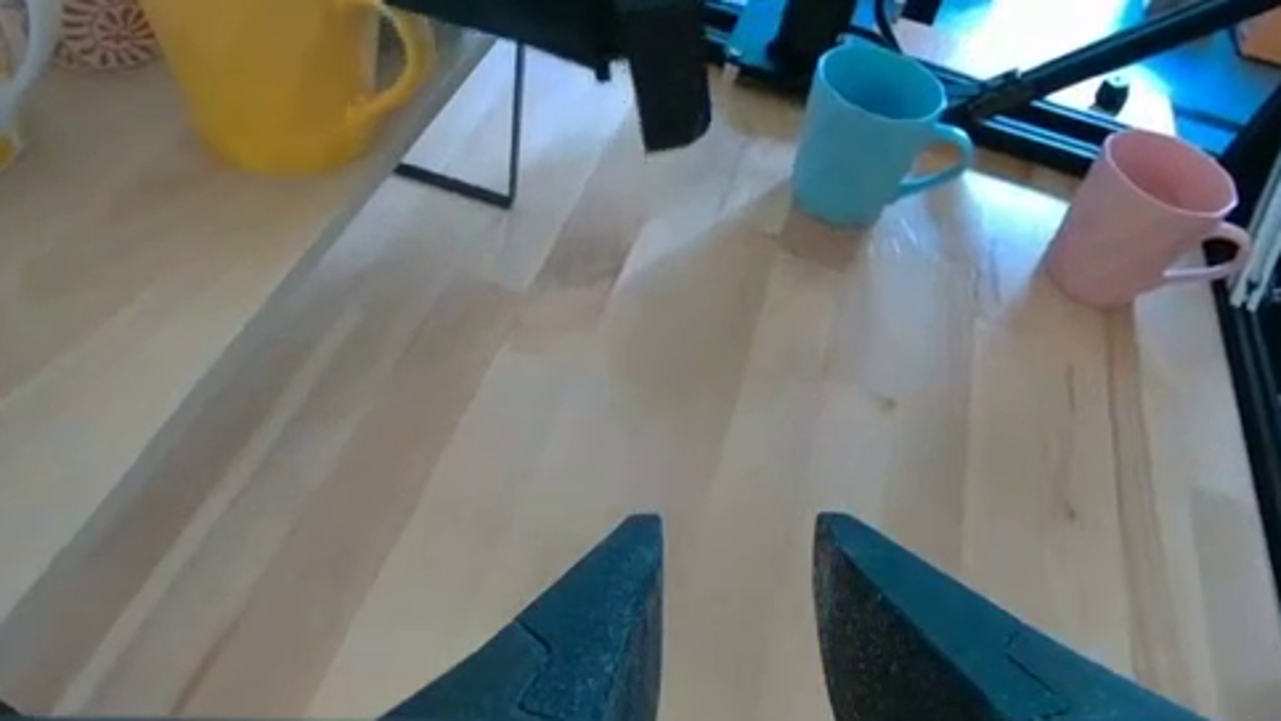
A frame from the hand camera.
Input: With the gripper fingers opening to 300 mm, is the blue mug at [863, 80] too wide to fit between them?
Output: No.
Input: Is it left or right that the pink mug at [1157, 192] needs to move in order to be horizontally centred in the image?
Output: left
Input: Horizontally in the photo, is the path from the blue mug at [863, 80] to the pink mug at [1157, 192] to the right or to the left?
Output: right
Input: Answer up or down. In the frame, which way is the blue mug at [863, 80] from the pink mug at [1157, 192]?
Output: up
